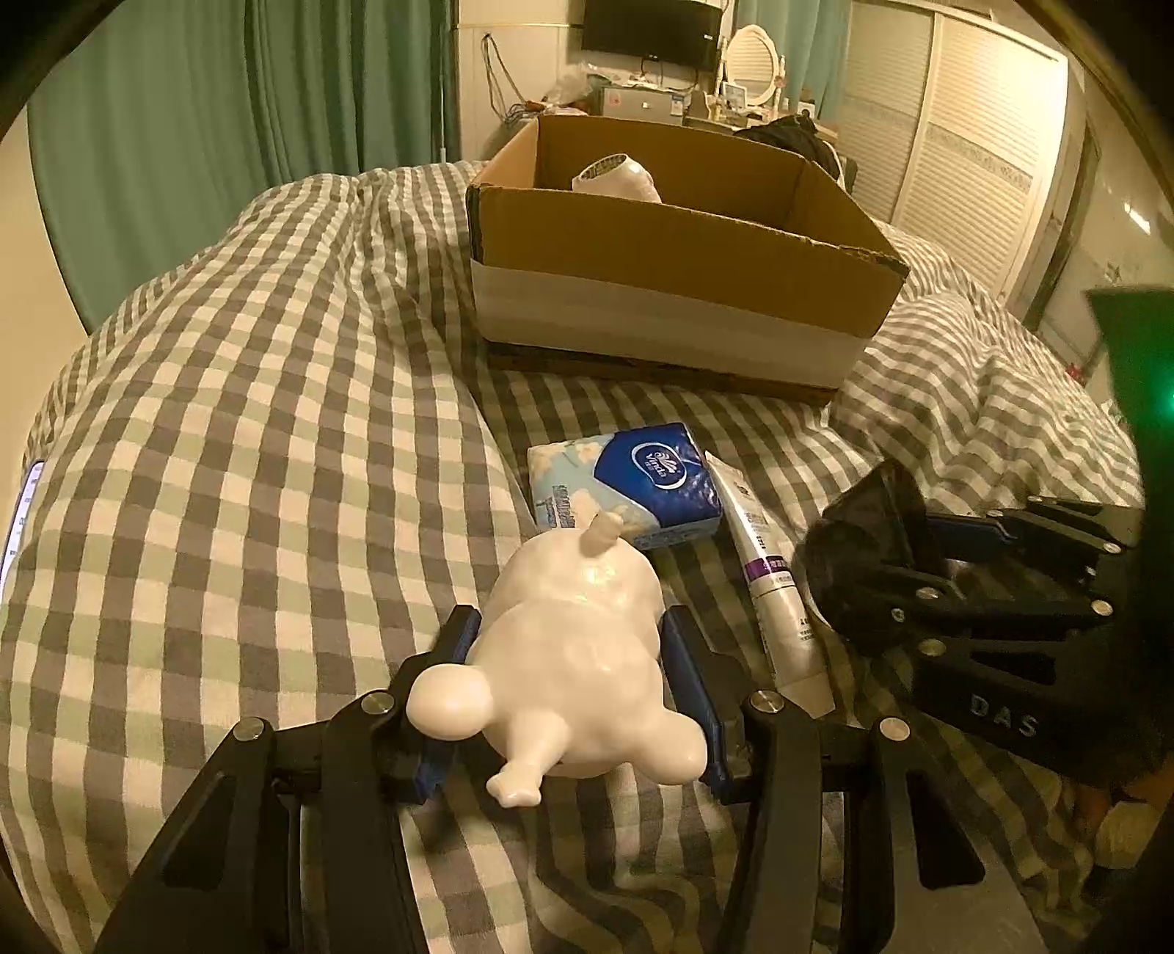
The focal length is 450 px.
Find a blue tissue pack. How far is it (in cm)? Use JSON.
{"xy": [646, 475], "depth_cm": 17.6}
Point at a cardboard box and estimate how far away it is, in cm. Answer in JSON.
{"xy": [760, 273], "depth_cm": 16.9}
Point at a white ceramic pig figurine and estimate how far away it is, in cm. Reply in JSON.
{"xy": [560, 684], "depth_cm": 7.3}
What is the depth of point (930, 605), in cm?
9.4
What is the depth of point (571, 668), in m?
0.07
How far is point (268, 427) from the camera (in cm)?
11.7
